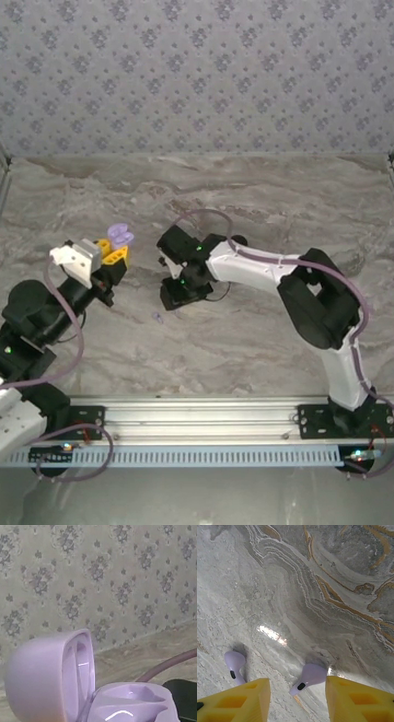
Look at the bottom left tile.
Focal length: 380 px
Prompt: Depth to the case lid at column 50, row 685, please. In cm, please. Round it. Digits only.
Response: 7

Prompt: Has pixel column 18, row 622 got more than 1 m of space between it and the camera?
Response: No

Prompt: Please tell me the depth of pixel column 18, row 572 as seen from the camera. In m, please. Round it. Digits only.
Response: 0.64

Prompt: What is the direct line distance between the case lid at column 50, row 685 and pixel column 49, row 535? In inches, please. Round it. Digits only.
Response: 24

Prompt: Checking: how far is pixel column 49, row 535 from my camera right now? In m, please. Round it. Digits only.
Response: 0.65

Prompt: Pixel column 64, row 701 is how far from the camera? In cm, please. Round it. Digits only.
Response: 7

